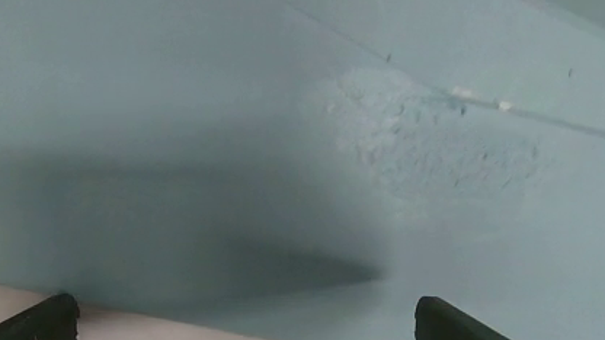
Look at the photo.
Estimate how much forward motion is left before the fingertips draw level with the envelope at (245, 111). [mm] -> 31 millimetres more.
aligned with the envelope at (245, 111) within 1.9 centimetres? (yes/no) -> no
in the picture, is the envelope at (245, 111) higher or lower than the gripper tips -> In the picture, the envelope at (245, 111) appears higher than the gripper tips.
